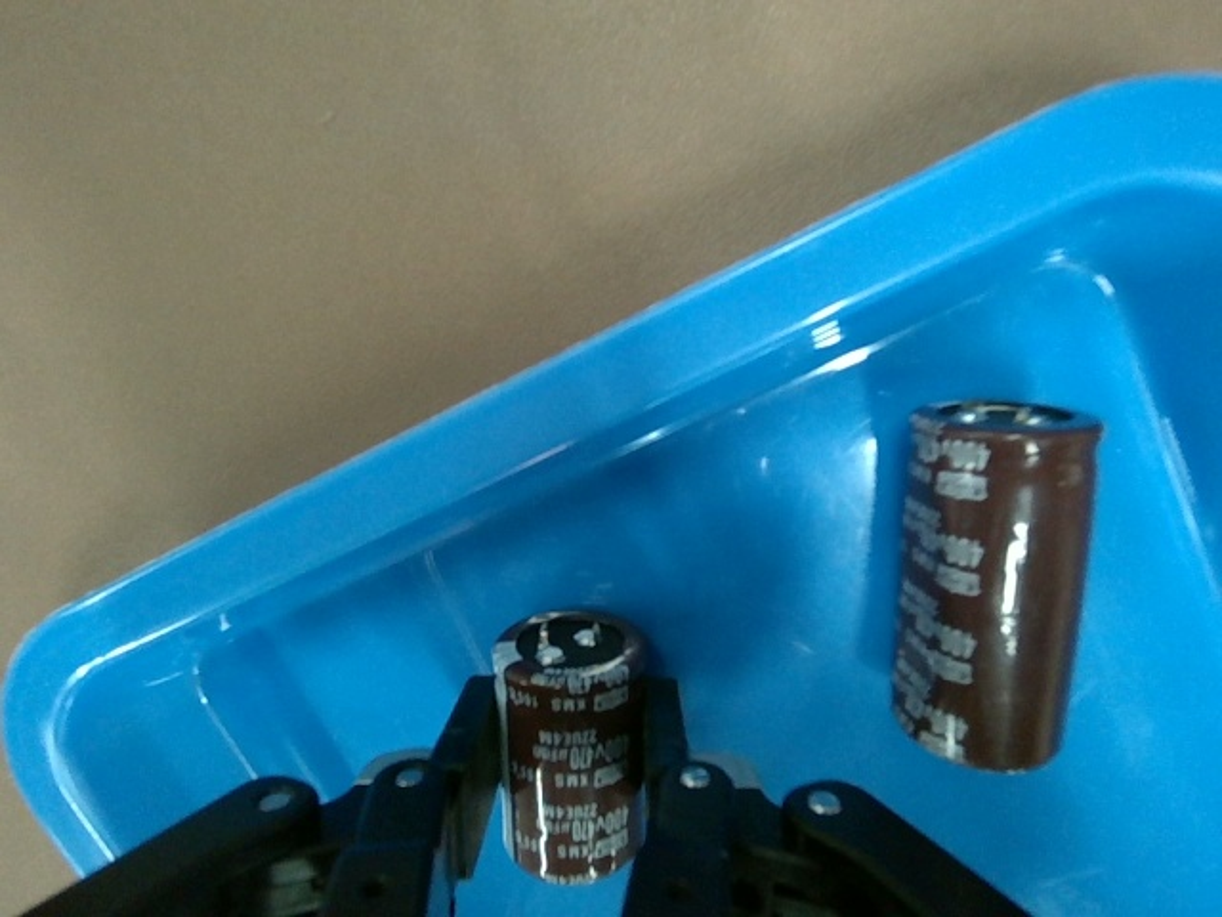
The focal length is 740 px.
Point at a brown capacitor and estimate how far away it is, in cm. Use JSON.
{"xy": [569, 784], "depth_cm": 13.8}
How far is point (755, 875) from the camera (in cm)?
10.7
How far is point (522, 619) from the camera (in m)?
0.163
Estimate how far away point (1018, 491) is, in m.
0.116
